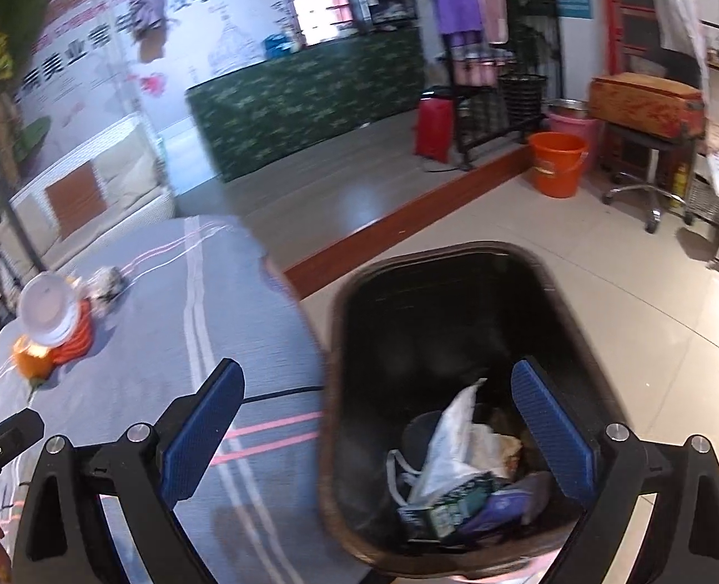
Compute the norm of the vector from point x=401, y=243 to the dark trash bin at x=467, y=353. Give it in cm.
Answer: 100
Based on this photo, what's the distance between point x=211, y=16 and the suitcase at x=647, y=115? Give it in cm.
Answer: 278
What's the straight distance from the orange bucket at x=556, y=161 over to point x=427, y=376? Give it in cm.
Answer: 131
